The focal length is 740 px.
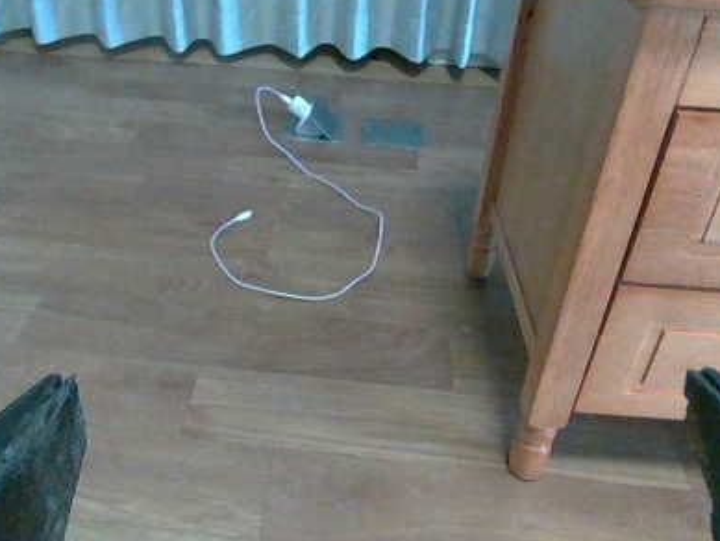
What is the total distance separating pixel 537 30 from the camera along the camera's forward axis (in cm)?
78.9

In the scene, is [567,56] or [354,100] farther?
[354,100]

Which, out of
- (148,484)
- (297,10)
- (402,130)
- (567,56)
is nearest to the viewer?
(567,56)

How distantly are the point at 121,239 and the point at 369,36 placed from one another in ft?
2.993

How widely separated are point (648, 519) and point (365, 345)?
37.0 cm

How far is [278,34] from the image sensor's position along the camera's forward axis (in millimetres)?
1748

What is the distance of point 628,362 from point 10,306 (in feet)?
2.492

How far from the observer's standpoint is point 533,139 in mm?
789

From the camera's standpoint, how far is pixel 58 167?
1.284 m

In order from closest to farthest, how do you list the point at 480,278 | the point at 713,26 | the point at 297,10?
the point at 713,26 → the point at 480,278 → the point at 297,10

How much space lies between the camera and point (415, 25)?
1724mm

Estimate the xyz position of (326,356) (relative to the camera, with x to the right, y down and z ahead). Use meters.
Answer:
(-0.043, 0.107, 0.924)

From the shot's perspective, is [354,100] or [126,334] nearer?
[126,334]

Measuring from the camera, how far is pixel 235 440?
0.799 m

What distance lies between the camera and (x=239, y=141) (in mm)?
1420

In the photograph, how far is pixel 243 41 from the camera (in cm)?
175.8

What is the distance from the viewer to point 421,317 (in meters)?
1.002

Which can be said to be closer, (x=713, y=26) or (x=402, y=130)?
(x=713, y=26)

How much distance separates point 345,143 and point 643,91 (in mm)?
959

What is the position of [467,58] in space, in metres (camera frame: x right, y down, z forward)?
(0.252, -0.502, 1.762)

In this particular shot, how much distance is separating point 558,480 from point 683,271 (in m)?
0.285

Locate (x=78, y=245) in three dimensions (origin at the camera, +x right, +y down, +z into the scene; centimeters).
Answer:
(-42.5, -3.8, 108.5)

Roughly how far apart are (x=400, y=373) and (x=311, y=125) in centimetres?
72.3
